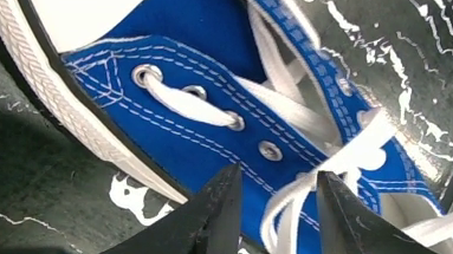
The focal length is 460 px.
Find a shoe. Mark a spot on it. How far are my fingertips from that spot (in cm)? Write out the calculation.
Where the fingertips would meet: pixel (281, 181), depth ≈ 14.9 cm
Shoe: pixel (176, 60), depth ≈ 15.0 cm
Forward = object depth − fingertip depth = 15.0 − 14.9 = 0.1 cm
Right of the fingertips ≈ -3.4 cm
Down from the fingertips ≈ -3.9 cm
Straight-line distance = √(forward² + right² + down²) = √(0.1² + (-3.4)² + (-3.9)²) = 5.2 cm
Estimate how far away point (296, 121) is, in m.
0.17
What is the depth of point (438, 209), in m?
0.21
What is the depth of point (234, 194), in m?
0.12
